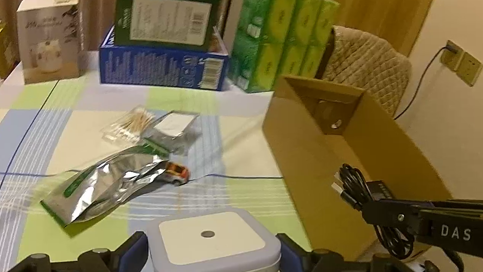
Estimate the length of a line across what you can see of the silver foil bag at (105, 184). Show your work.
Actual size ≈ 6.5 cm
Endpoints: (94, 164), (117, 206)
Size in the image = √((117 - 94)² + (206 - 164)²) = 48 px
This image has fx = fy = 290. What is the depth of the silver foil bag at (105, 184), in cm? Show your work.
Depth = focal length × actual size / size in the image = 290 × 6.5 / 48 = 39.3 cm
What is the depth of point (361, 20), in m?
0.727
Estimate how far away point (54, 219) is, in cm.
33.7
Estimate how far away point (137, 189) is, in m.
0.389
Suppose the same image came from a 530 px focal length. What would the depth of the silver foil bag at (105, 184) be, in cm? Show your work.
Depth = focal length × actual size / size in the image = 530 × 6.5 / 48 = 71.8 cm
